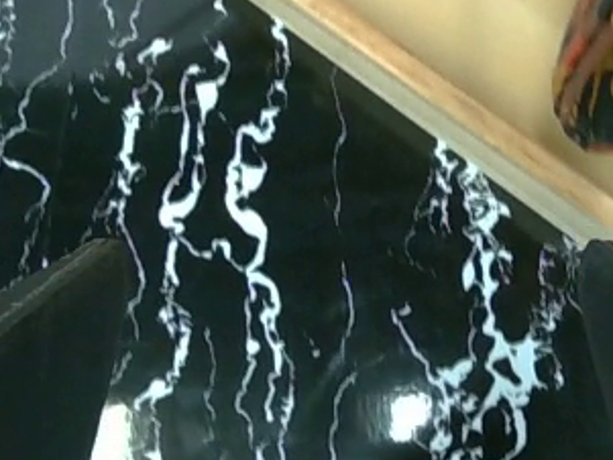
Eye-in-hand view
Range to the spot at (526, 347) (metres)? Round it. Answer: Approximately 0.43 m.
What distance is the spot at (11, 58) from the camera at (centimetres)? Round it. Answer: Approximately 52 cm.
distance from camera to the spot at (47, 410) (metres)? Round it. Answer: Approximately 0.12 m.
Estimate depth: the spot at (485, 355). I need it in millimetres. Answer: Approximately 431 mm.
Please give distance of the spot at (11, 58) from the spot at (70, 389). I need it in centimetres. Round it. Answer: Approximately 45 cm.
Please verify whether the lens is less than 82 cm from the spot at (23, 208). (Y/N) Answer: Y.
